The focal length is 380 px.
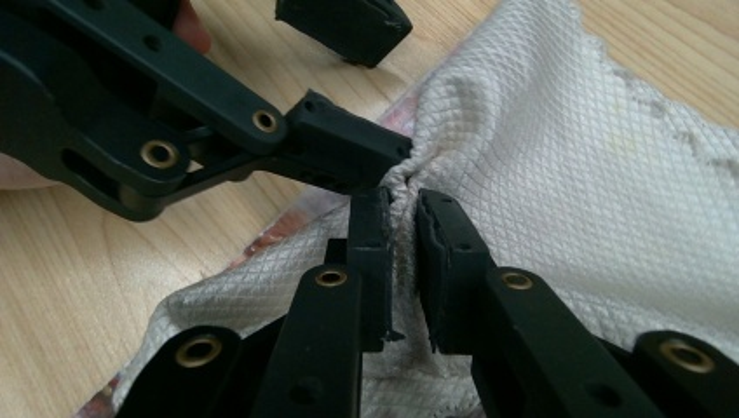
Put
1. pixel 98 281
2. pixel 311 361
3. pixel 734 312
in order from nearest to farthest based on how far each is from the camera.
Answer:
pixel 311 361, pixel 734 312, pixel 98 281

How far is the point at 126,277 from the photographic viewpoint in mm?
121

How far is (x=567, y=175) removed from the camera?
0.341 ft

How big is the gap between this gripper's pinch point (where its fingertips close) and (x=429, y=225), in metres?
0.032

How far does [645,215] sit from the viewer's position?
3.93 inches

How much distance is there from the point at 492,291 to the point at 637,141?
7.8 cm

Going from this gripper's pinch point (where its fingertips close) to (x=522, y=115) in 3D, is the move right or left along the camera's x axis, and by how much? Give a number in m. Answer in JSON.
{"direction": "right", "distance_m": 0.033}

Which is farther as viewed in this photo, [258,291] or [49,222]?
[49,222]

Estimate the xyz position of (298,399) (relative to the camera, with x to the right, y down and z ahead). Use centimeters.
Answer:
(-0.8, 2.3, 4.6)

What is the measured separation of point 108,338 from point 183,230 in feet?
0.127

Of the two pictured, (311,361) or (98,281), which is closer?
(311,361)

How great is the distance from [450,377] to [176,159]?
0.075 meters

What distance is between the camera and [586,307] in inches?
3.53

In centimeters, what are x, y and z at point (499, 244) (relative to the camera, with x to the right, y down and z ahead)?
(3.4, 0.9, 9.9)

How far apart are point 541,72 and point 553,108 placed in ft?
0.036

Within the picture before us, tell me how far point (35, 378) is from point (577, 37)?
196 mm

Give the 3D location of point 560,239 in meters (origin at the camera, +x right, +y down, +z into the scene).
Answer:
(0.050, 0.008, 0.099)

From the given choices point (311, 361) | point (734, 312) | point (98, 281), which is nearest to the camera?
point (311, 361)

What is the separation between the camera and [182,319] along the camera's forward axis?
9.5cm

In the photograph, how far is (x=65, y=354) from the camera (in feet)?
0.375

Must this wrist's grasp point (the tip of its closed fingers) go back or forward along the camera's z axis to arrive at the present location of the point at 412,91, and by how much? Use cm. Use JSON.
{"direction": "forward", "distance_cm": 2.6}

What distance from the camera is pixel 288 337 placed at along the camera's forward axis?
54mm

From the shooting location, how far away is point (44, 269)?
123 mm

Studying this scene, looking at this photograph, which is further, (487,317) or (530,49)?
(530,49)

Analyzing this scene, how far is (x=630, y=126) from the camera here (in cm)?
10.8

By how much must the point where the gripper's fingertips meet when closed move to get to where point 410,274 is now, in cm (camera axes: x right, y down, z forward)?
(0.1, 0.9, -2.2)

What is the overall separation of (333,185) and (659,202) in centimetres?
8.7
